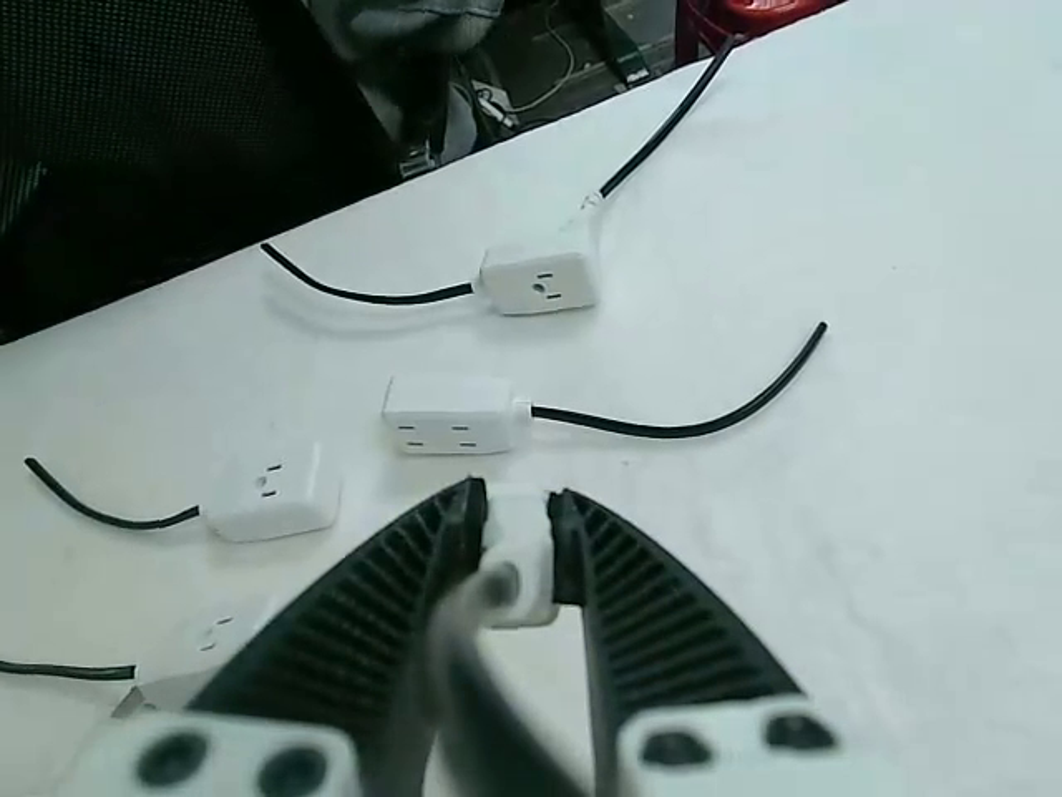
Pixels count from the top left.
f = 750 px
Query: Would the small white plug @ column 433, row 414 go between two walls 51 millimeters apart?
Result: yes
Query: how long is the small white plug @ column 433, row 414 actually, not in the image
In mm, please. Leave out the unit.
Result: 55
